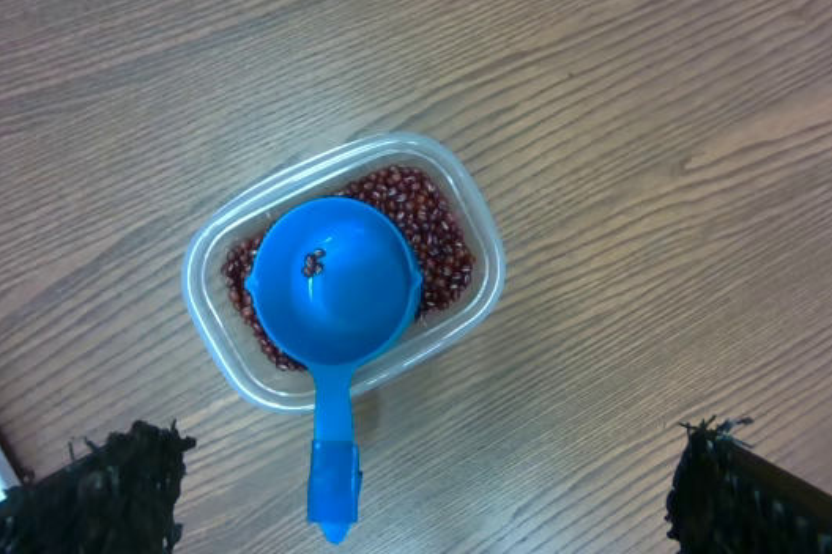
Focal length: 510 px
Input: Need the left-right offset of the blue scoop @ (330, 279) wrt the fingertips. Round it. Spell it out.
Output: Left: six centimetres
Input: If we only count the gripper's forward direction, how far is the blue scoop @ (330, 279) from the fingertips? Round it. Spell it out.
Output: Nineteen centimetres
